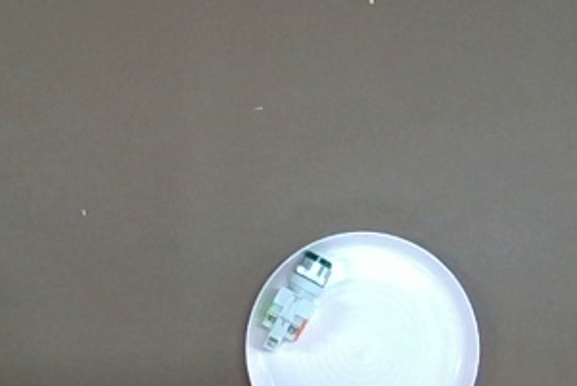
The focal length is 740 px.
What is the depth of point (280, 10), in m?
0.61
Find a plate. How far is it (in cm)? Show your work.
Pixel: (372, 385)
Edges: (246, 349), (478, 349)
Apparent size = 478 - 246 = 232 px
Real size: about 18.4 cm
Depth = focal length * real size / apparent size = 740 * 18.4 / 232 = 58.7 cm
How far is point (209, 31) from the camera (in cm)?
61.4
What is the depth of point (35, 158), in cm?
61.3
